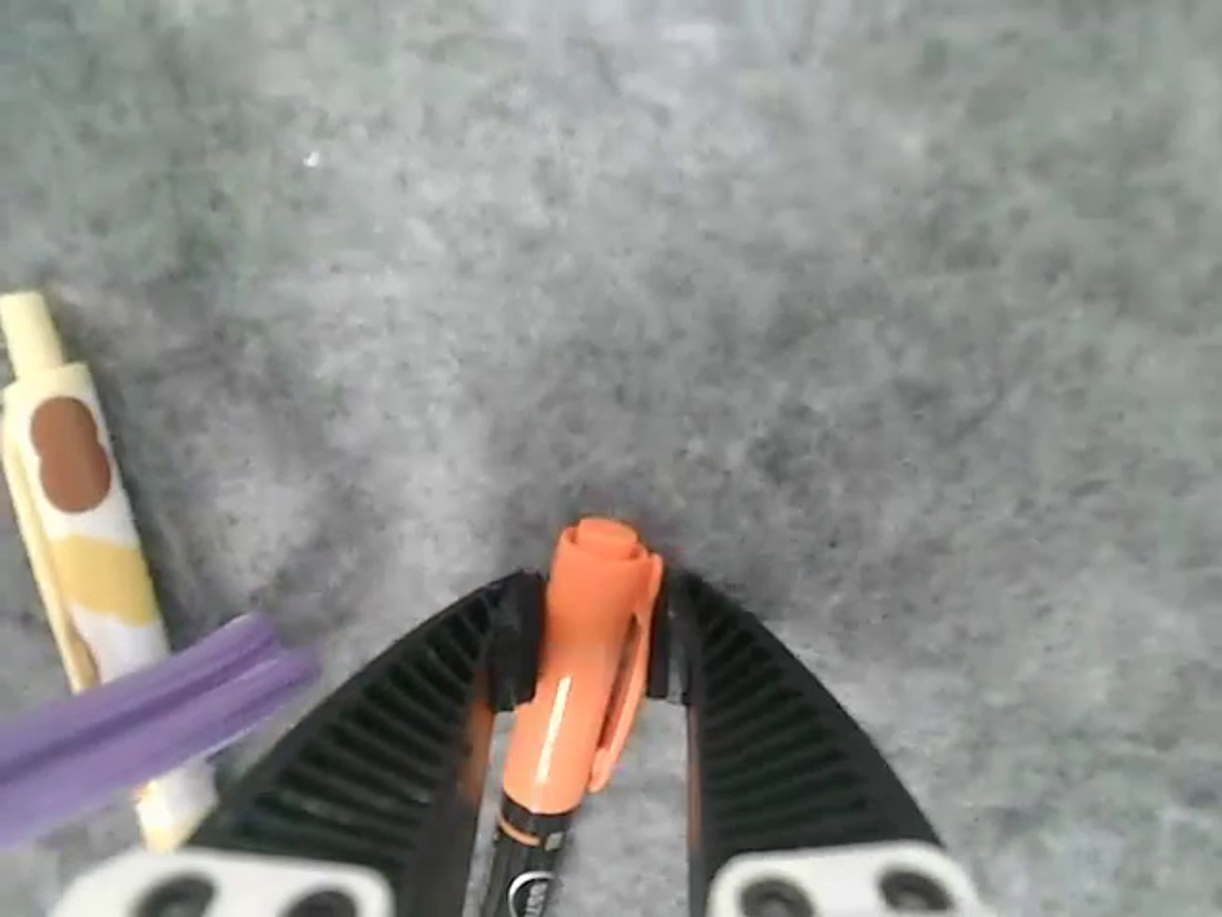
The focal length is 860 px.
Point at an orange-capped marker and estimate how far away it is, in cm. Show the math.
Pixel: (569, 734)
Opposite edges: (518, 711), (628, 737)
Size in the image = √((628 − 518)² + (737 − 711)²) = 113 px
Real size ≈ 1.6 cm
Depth = focal length × real size / size in the image = 860 × 1.6 / 113 = 12.2 cm
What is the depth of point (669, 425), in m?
0.11
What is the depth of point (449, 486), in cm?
11.9
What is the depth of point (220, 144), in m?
0.11
